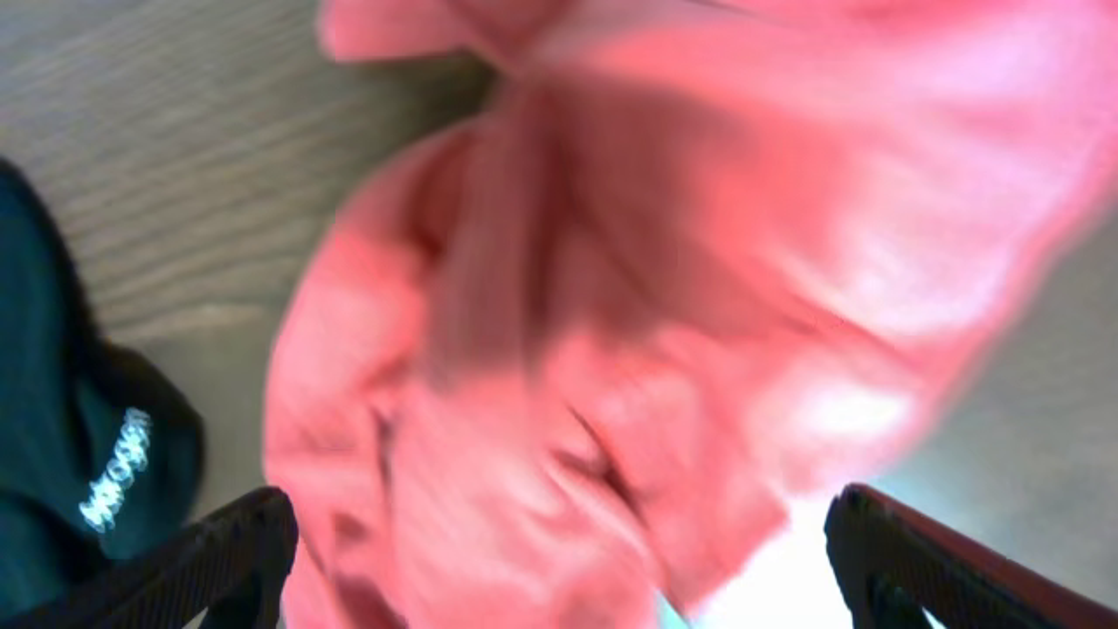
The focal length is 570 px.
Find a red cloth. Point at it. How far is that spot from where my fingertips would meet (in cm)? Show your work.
Where the fingertips would meet: at (558, 516), depth ~ 9.5 cm
Red cloth: at (661, 294), depth ~ 22.1 cm
Forward = object depth - fingertip depth = 22.1 - 9.5 = 12.6 cm
Right of the fingertips ~ 3.9 cm
Down from the fingertips ~ -4.2 cm
Straight-line distance = sqrt(forward**2 + right**2 + down**2) = sqrt(12.6**2 + 3.9**2 + (-4.2)**2) = 13.8 cm
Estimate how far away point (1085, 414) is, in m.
0.206
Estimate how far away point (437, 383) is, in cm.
22.5
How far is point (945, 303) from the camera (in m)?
0.208
